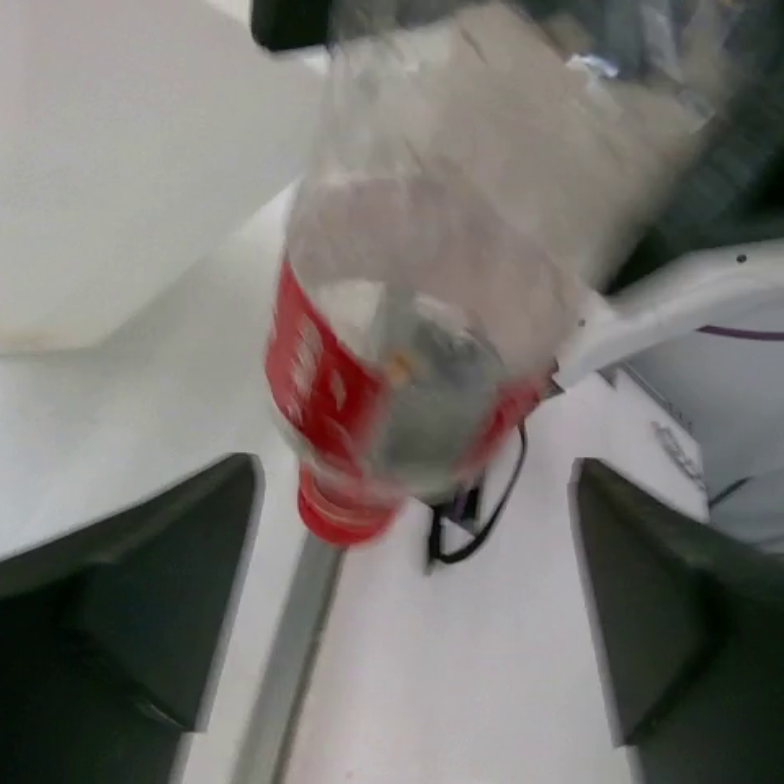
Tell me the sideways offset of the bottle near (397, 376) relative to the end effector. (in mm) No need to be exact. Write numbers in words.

four millimetres left

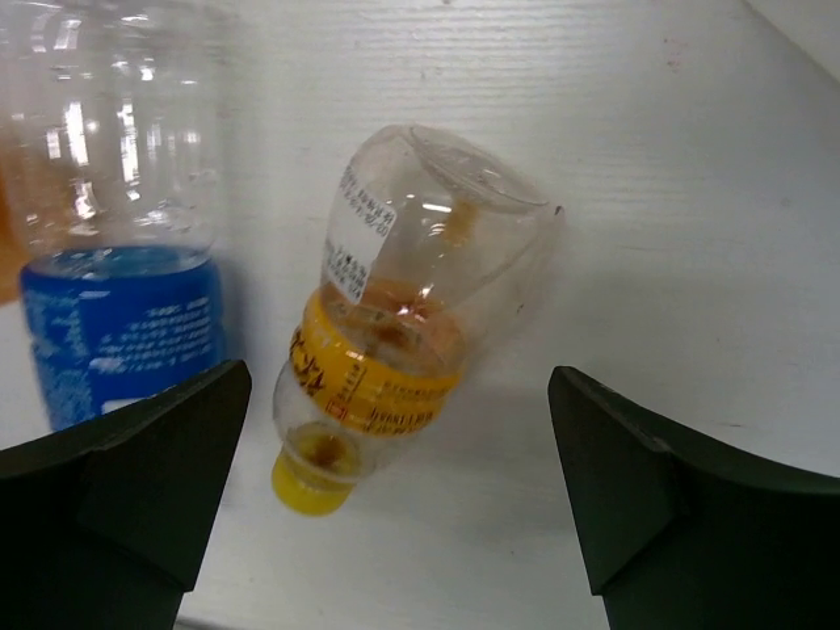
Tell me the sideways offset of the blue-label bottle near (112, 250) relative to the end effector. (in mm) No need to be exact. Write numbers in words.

one hundred seven millimetres left

